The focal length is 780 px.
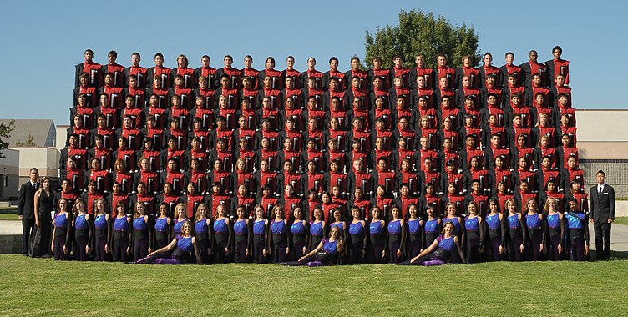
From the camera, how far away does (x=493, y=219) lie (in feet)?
42.3

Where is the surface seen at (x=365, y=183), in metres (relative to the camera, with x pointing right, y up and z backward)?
(0.87, -0.43, -13.30)

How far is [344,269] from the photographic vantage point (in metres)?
11.7

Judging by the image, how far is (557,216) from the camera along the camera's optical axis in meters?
13.0

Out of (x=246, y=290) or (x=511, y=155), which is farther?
(x=511, y=155)

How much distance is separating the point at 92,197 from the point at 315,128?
403cm

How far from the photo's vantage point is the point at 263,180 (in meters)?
13.3

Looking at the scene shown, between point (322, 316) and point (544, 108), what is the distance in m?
8.07

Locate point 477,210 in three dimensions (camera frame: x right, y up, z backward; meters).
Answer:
(2.73, -0.87, -13.03)

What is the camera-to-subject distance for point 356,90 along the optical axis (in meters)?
14.1

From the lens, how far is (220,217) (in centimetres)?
1289

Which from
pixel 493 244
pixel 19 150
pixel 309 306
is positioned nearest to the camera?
pixel 309 306

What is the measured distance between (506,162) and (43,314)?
27.8 feet

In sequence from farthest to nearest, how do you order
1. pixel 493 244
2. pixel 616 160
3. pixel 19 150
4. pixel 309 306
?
1. pixel 19 150
2. pixel 616 160
3. pixel 493 244
4. pixel 309 306

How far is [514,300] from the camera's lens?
8265 millimetres

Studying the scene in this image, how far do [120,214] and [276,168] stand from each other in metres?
2.76

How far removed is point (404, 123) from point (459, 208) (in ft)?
5.85

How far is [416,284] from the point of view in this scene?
385 inches

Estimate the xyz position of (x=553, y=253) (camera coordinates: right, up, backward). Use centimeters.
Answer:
(404, -160, -1318)

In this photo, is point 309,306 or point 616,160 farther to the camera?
point 616,160

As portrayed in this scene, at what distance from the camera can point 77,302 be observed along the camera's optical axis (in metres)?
8.20

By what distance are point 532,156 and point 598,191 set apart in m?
1.31
